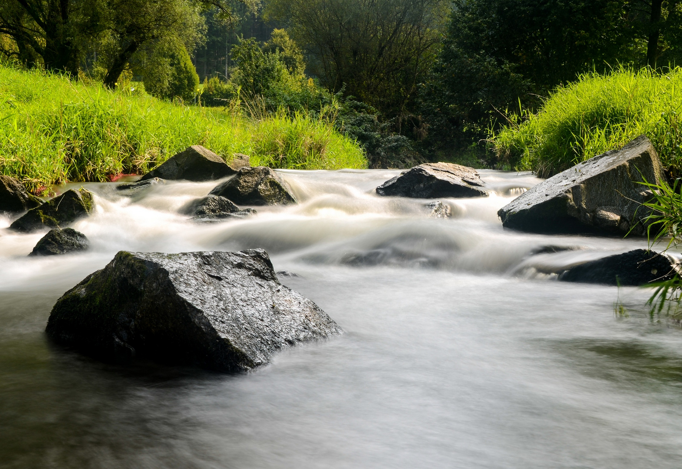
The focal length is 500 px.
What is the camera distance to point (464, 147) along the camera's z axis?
17.8m

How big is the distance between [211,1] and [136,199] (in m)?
15.0

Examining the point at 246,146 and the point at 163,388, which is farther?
the point at 246,146

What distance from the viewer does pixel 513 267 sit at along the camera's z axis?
167 inches

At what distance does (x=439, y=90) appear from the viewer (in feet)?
57.4

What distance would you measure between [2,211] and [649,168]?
646cm

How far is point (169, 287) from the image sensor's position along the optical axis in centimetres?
227

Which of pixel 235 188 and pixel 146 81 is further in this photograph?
pixel 146 81

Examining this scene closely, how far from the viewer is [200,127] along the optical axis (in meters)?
8.79

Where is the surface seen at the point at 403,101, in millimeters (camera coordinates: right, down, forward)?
(2334, -4987, 18938)

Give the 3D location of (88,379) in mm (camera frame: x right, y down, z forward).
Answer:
(-1048, 603, 2092)

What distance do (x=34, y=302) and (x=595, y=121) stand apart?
659 centimetres

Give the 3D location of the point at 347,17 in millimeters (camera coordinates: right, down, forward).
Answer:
(254, -7945, 18453)

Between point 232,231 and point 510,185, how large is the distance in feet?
13.9

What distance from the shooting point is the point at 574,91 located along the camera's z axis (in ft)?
26.2

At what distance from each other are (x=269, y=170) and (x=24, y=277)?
335 centimetres

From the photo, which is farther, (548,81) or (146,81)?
(146,81)

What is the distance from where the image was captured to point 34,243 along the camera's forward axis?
4.74 meters

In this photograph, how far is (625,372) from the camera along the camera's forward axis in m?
2.26

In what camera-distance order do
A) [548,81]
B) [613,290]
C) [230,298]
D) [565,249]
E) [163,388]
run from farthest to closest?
1. [548,81]
2. [565,249]
3. [613,290]
4. [230,298]
5. [163,388]

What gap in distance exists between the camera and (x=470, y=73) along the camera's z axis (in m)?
15.8

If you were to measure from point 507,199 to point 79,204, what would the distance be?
5.24 m

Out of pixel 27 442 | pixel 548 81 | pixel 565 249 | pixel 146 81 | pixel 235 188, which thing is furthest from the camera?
pixel 146 81
